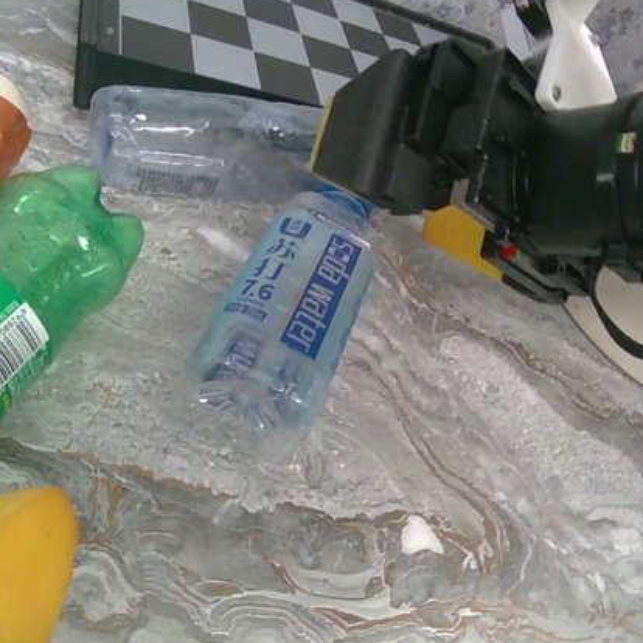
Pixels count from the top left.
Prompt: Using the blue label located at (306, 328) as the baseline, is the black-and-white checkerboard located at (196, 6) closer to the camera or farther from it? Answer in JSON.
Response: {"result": "farther"}

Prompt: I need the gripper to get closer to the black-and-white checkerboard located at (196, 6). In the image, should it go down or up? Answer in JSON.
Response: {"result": "up"}

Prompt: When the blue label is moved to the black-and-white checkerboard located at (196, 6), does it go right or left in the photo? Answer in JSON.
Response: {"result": "left"}

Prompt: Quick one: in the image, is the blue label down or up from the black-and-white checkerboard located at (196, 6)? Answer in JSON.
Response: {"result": "down"}

